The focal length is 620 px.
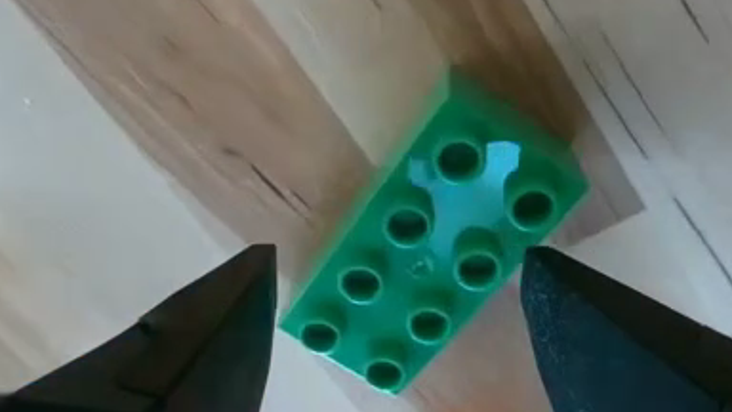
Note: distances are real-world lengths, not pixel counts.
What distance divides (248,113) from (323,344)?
5.2 centimetres

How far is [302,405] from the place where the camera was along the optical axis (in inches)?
6.83

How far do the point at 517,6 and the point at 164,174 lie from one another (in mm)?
87

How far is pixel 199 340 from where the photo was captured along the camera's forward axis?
0.070 metres

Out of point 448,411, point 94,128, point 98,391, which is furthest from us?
point 448,411

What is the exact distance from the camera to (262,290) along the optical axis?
0.093 metres

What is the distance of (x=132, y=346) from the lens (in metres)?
0.069

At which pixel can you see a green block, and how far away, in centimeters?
(437, 258), 12.0 centimeters

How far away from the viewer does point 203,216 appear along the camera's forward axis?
149 mm

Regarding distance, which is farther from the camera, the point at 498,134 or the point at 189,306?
the point at 498,134

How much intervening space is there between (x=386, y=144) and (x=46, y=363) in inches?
4.71

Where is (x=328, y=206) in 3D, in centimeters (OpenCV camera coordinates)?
(-0.9, 0.0, 14.3)

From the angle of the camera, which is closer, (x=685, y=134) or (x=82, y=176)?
(x=685, y=134)

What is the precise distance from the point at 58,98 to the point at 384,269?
0.276ft

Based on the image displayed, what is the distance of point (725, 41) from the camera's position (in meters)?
0.118

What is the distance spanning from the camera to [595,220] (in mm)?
138

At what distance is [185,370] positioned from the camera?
2.53 inches

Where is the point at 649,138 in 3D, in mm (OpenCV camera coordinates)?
(59, -14, 128)
